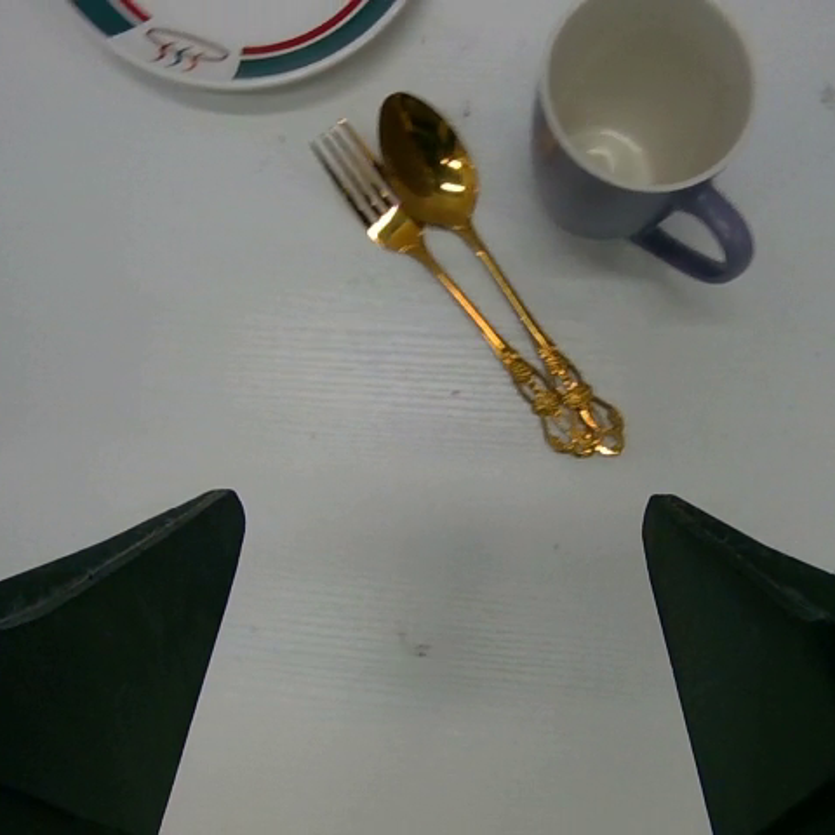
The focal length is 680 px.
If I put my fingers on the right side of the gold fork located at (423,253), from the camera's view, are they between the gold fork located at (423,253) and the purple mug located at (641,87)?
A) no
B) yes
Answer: B
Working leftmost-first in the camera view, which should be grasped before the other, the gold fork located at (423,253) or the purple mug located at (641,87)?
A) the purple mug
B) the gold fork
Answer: B
